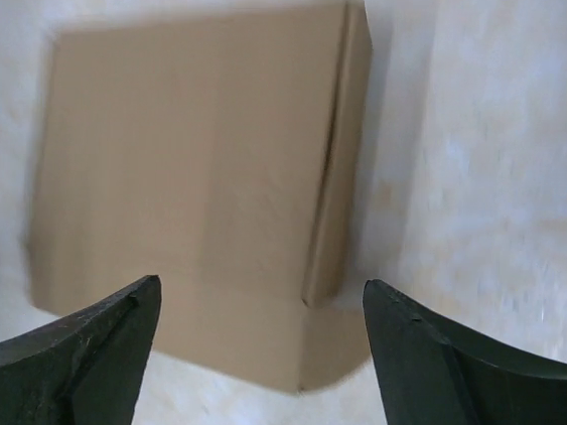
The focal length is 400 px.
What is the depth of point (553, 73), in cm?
23.6
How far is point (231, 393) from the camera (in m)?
0.32
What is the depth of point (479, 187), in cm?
25.1
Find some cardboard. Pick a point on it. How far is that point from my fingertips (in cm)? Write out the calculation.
Where the fingertips would meet: at (257, 291), depth ≈ 14.9 cm
Cardboard: at (201, 141), depth ≈ 26.3 cm
Ahead = object depth - fingertip depth = 26.3 - 14.9 = 11.4 cm
Right of the fingertips ≈ -4.0 cm
Down from the fingertips ≈ -8.4 cm
Straight-line distance = √(ahead² + right² + down²) = √(11.4² + (-4.0)² + (-8.4)²) = 14.7 cm
